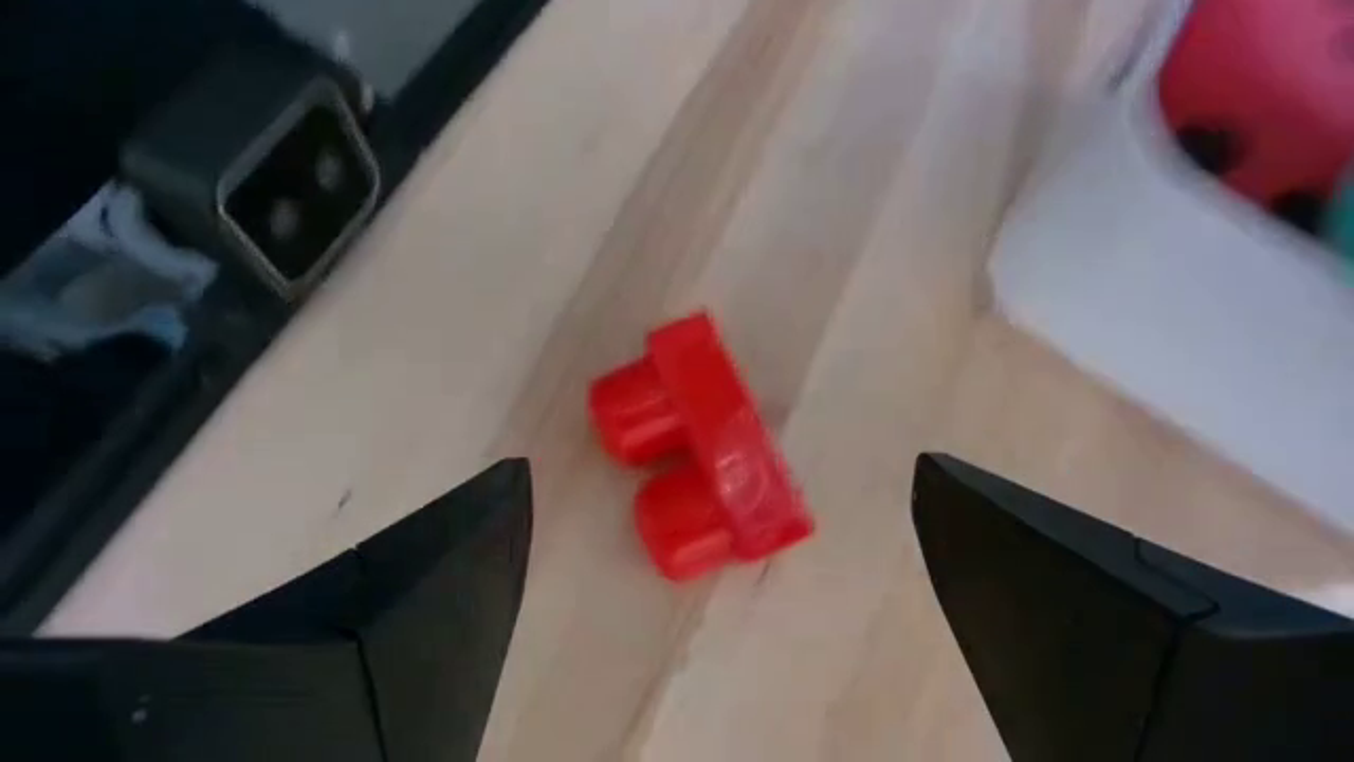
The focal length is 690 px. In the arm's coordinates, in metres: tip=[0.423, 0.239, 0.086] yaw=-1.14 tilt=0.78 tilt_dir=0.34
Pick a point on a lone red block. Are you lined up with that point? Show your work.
Lone red block: at (699, 477)
Where the gripper would land if lowered straight down: (694, 559)
Error right in the picture ≈ 0.001 m
Error up in the picture ≈ 0.019 m
Picture right, in the arm's axes = (cos(yaw), sin(yaw)) = (cos(-1.14), sin(-1.14)) = (0.418, -0.909)
Picture up, in the arm's axes = (-sin(yaw), cos(yaw)) = (0.909, 0.418)
Move = error right * picture right + error up * picture up = 0.001 * (0.418, -0.909) + 0.019 * (0.909, 0.418) = (0.018, 0.007) m
Target = tip + move = (0.423, 0.239) + (0.018, 0.007) = (0.441, 0.246) m
Length of the move = sqrt(0.018^2 + 0.007^2) = 0.019 m
Lined up (within 0.02 m)? 0.019 < 0.02, so yes
